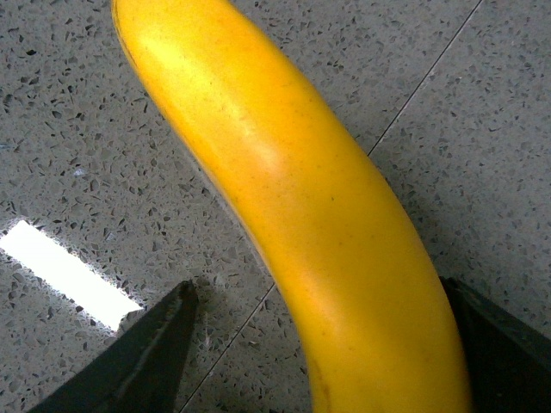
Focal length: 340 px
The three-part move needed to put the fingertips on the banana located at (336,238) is 0.2 inches to the right, 1.1 inches up and 0.6 inches back.
